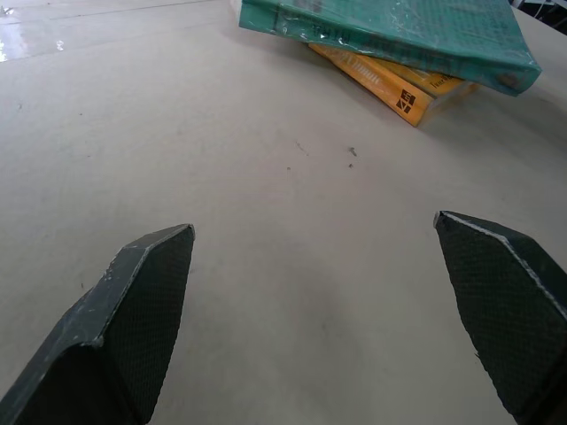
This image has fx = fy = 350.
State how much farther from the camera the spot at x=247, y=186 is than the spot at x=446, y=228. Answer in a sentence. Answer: Relative to the camera, the spot at x=247, y=186 is deeper than the spot at x=446, y=228 by 9.2 centimetres.
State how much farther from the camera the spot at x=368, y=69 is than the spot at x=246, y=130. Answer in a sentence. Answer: Relative to the camera, the spot at x=368, y=69 is deeper than the spot at x=246, y=130 by 5.4 centimetres.
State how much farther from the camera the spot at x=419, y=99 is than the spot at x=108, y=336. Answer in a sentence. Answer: Relative to the camera, the spot at x=419, y=99 is deeper than the spot at x=108, y=336 by 19.9 centimetres.
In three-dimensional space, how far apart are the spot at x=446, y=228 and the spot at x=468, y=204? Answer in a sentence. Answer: The distance of the spot at x=446, y=228 from the spot at x=468, y=204 is about 14.9 centimetres.
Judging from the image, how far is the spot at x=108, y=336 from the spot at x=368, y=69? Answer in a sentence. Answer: The distance from the spot at x=108, y=336 to the spot at x=368, y=69 is 27.0 centimetres.
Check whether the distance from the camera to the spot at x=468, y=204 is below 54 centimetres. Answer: Yep.
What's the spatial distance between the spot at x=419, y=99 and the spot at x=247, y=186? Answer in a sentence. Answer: A string stretched from the spot at x=419, y=99 to the spot at x=247, y=186 would measure 15.5 centimetres.
